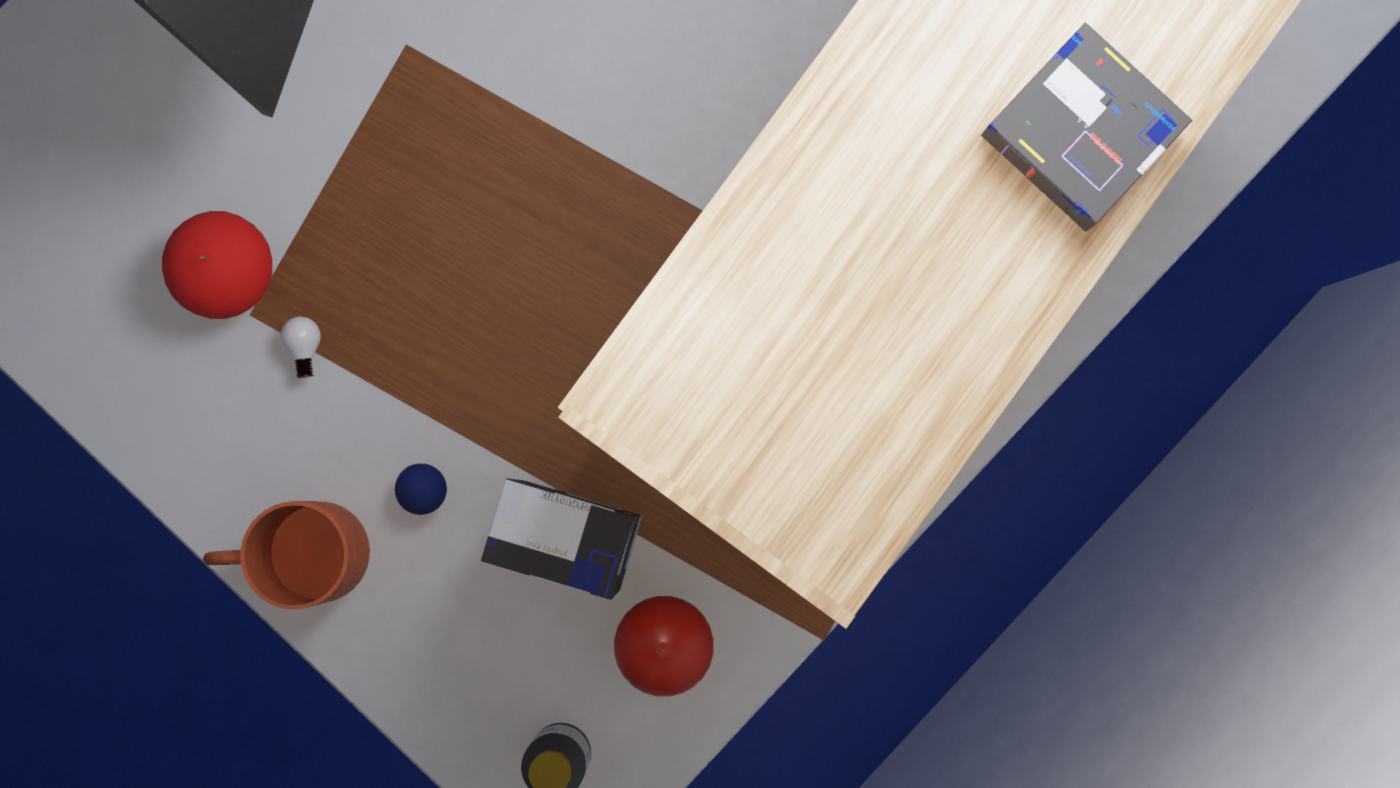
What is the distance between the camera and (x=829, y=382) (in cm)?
111.6

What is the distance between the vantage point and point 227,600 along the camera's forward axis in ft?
8.07

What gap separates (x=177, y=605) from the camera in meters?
2.46

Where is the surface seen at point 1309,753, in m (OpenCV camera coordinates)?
(0.376, 0.222, 1.237)

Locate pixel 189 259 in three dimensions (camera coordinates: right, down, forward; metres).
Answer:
(-0.381, -0.100, 1.493)

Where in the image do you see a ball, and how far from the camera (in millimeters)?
(420, 489), 1519 millimeters

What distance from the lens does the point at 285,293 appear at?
5.141 feet

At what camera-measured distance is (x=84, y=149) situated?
157.4cm

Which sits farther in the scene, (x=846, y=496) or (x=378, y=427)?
(x=378, y=427)

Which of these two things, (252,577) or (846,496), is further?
(252,577)

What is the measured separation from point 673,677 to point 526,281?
0.33 metres

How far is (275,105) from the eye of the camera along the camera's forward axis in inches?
57.15

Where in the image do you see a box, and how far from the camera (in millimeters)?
(1086, 127), 1091 millimeters

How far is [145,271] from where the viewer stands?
1.57 metres

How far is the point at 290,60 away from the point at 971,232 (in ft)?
1.89

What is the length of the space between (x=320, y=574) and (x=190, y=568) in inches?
38.29

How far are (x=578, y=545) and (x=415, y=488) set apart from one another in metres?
0.18

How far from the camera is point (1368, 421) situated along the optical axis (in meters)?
1.76

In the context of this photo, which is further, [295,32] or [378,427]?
[378,427]
